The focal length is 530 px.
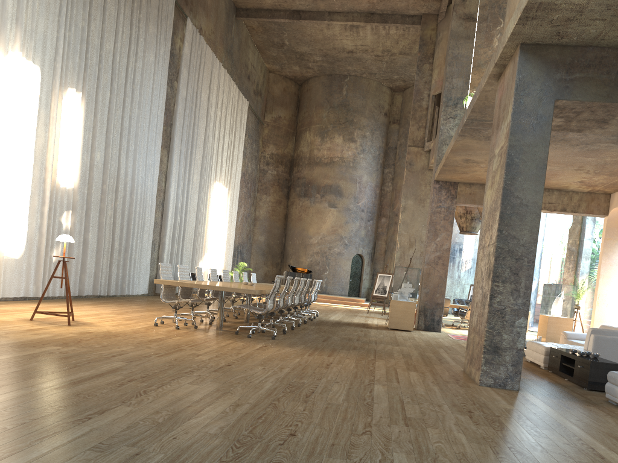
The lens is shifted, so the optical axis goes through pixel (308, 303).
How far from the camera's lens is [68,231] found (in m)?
11.4

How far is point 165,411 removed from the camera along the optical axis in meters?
3.63

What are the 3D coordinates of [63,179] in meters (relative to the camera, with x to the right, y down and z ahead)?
(-5.13, -2.58, 11.06)

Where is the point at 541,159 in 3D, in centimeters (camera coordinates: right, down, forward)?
(257, -160, 588)

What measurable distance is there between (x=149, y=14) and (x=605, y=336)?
43.1 feet

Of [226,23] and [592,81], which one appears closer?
[592,81]

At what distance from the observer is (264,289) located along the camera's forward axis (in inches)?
343

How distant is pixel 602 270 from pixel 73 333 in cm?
1209

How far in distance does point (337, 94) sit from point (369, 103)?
68.7 inches

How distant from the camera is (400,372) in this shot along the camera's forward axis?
20.9ft

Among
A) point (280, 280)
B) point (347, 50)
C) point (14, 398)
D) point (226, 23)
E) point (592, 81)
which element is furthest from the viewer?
point (347, 50)

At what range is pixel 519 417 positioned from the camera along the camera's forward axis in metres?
4.61

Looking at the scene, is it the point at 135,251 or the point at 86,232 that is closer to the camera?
the point at 86,232

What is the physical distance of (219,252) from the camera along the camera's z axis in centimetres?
2214

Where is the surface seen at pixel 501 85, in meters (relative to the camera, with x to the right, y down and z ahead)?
(2.43, -2.74, 6.67)

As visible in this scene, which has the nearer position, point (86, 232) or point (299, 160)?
point (86, 232)

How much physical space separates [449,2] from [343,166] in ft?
30.9

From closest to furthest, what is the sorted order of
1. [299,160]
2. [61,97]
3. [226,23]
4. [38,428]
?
[38,428] < [61,97] < [226,23] < [299,160]

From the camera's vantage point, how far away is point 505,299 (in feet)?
19.6

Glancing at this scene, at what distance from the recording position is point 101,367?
487cm

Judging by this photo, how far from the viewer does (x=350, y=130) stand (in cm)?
2711

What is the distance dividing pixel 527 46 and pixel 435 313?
8386 mm

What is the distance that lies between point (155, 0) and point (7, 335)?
11748 millimetres
